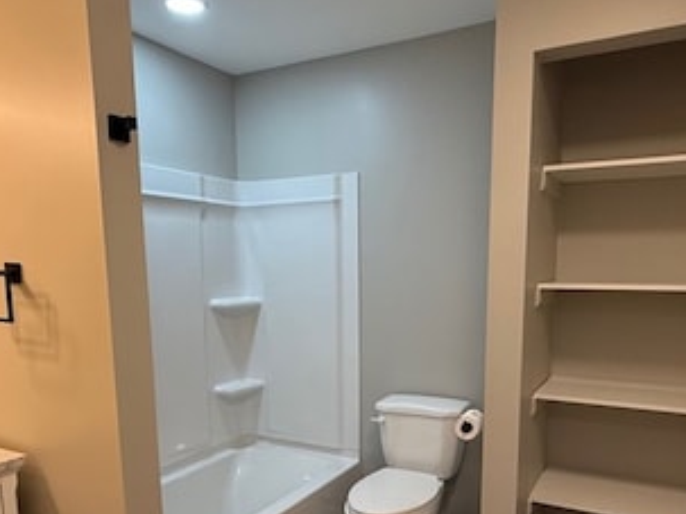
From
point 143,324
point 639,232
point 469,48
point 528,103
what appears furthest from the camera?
point 469,48

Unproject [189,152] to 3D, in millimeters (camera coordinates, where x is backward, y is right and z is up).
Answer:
(-3066, -770, 490)

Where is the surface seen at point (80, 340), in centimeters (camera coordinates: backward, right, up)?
(-154, -69, -23)

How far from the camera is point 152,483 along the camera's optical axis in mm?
1560

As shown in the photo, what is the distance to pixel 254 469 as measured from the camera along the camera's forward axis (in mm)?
3106

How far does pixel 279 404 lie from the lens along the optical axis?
325 cm

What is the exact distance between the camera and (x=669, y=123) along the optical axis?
2.30 m

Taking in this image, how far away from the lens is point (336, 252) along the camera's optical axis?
309 cm

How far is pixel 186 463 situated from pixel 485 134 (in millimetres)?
2174

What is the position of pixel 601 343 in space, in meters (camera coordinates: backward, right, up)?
(-2.38, 1.07, -0.37)

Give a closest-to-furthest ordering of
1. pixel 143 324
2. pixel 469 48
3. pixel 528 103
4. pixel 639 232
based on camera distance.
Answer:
1. pixel 143 324
2. pixel 528 103
3. pixel 639 232
4. pixel 469 48

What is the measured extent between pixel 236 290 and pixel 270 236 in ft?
1.20

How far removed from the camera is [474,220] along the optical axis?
2.77m

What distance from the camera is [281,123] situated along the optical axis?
3.26m

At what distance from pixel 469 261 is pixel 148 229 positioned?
1.49 metres

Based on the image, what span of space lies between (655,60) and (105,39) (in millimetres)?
1919

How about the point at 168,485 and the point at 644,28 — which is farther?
the point at 168,485

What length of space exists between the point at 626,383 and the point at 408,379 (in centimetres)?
101

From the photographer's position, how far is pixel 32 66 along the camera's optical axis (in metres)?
1.60

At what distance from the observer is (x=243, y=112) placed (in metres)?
3.38

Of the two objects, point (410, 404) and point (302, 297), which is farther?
point (302, 297)

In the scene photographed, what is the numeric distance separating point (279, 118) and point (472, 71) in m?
1.04

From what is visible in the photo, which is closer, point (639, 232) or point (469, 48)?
point (639, 232)
